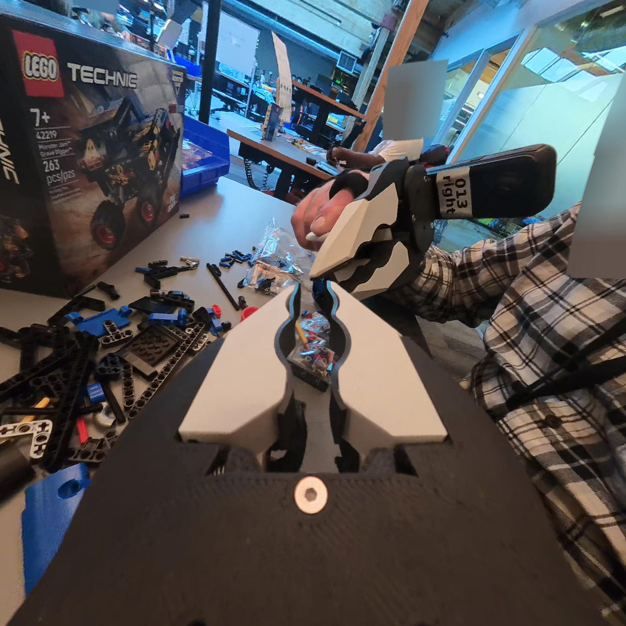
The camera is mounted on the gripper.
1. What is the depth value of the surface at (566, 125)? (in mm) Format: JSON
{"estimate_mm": 2396}
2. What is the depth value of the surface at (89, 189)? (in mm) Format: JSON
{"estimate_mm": 228}
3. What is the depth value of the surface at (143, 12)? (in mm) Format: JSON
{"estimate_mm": 2269}
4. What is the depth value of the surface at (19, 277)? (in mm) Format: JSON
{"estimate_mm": 223}
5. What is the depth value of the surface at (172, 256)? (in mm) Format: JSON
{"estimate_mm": 348}
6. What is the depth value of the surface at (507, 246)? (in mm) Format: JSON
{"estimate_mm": 366}
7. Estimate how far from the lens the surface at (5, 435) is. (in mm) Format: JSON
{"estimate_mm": 150}
